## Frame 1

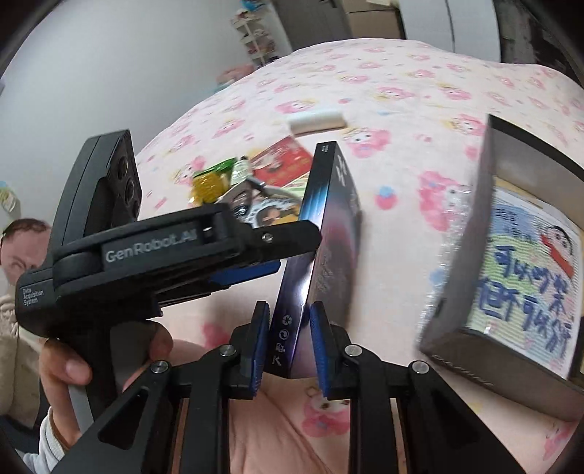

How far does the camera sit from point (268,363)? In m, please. From the lens, point (268,363) is about 0.113 meters away.
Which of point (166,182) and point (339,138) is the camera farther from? Comparing how far point (166,182) and point (339,138) are from the camera, the farther is point (166,182).
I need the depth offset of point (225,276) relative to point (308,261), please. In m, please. With point (308,261) set to zero depth, point (225,276) sits at 0.028 meters.
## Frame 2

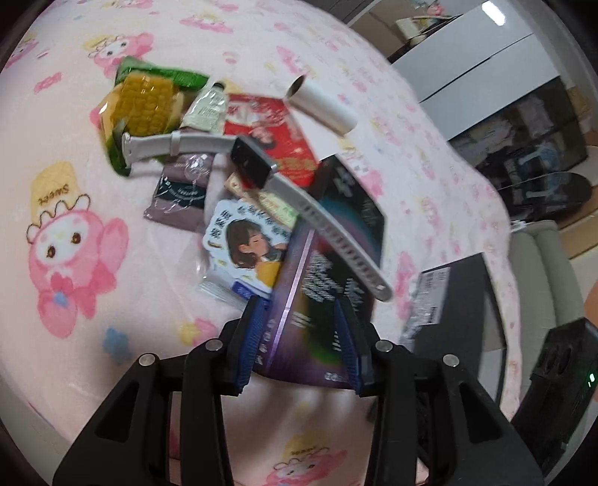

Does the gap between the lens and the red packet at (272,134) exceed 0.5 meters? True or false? False
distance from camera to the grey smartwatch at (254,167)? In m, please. From the viewpoint of this photo, the grey smartwatch at (254,167) is 0.149 meters away.
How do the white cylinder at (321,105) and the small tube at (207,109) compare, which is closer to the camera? Looking at the white cylinder at (321,105) and the small tube at (207,109), the camera sits closer to the small tube.
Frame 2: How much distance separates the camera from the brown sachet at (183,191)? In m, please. The brown sachet at (183,191) appears at a camera distance of 0.142 meters.
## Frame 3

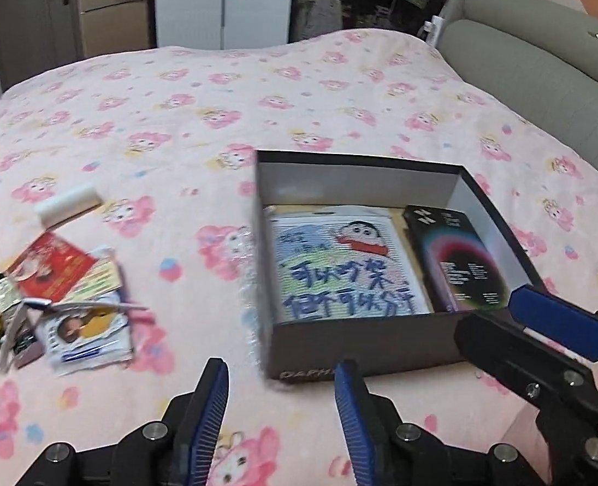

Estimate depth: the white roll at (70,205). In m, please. From the viewpoint of this photo, the white roll at (70,205) is 0.402 meters away.
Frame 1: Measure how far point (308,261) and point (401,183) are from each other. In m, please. Point (308,261) and point (401,183) sit about 0.190 meters from each other.
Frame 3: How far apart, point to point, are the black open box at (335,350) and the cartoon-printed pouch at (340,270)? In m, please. The cartoon-printed pouch at (340,270) lies at a distance from the black open box at (335,350) of about 0.107 meters.
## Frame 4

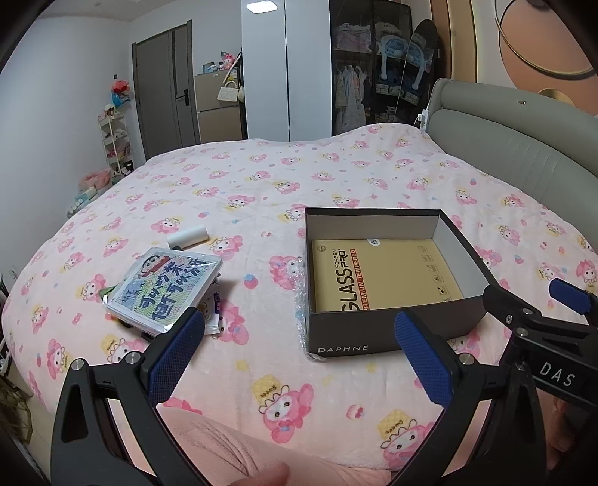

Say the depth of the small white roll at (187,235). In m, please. As far as I can tell, the small white roll at (187,235) is 0.489 meters from the camera.
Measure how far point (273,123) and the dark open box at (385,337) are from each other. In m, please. The straight-line distance between point (273,123) and the dark open box at (385,337) is 2.016 meters.
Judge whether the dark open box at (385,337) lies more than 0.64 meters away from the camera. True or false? False
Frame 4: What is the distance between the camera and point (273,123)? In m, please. The range from the camera to point (273,123) is 1.858 meters.
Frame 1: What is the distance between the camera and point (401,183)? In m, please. The range from the camera to point (401,183) is 0.243 meters.
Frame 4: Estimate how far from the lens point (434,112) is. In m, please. The z-distance from the camera to point (434,112) is 1.130 meters.
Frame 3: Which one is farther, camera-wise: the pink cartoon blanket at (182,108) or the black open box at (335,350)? Of the two, the pink cartoon blanket at (182,108) and the black open box at (335,350), the farther is the pink cartoon blanket.
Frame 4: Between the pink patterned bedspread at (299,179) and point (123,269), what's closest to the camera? Comparing how far the pink patterned bedspread at (299,179) and point (123,269) are from the camera, the nearer is point (123,269).
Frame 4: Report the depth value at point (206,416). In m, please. Relative to the camera, point (206,416) sits at a depth of 0.229 meters.
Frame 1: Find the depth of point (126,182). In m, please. The camera is separated from point (126,182) by 0.112 meters.
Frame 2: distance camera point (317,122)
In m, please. Point (317,122) appears at a camera distance of 0.268 meters.
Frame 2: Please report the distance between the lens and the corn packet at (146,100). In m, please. The camera is separated from the corn packet at (146,100) by 0.110 meters.
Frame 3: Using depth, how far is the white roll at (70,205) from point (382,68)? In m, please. A string stretched from the white roll at (70,205) to point (382,68) would measure 0.977 meters.
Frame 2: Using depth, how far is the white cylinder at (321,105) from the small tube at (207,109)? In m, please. The real-world distance between the white cylinder at (321,105) and the small tube at (207,109) is approximately 0.151 meters.
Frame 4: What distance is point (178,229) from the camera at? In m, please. As far as I can tell, point (178,229) is 0.553 meters from the camera.
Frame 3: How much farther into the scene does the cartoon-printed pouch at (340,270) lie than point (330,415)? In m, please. Along the depth axis, the cartoon-printed pouch at (340,270) lies beyond point (330,415) by 0.065 meters.
